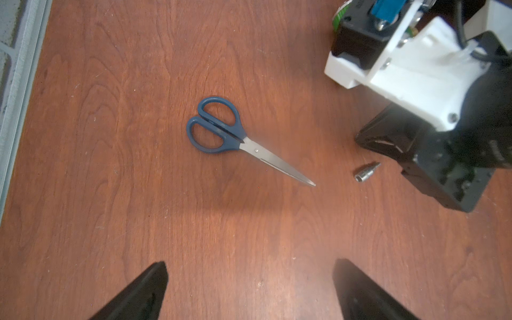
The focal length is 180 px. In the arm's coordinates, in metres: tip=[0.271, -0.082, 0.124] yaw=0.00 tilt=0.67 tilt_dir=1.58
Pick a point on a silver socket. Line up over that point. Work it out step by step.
Silver socket: at (366, 173)
Where the gripper would land: (252, 232)
Error right in the image ≈ 0.134 m
Error up in the image ≈ 0.063 m
Image right, in the arm's axes = (cos(yaw), sin(yaw)) = (cos(0.00), sin(0.00)) = (1.000, 0.000)
Image up, in the arm's axes = (-sin(yaw), cos(yaw)) = (0.000, 1.000)
Move = error right × image right + error up × image up = 0.134 × (1.000, 0.000) + 0.063 × (0.000, 1.000) = (0.134, 0.063) m
Target = tip + move = (0.271, -0.082) + (0.134, 0.063) = (0.405, -0.019) m
Length of the move = √(0.134² + 0.063²) = 0.148 m
Lined up already (within 0.02 m)? 0.148 ≥ 0.02, so no
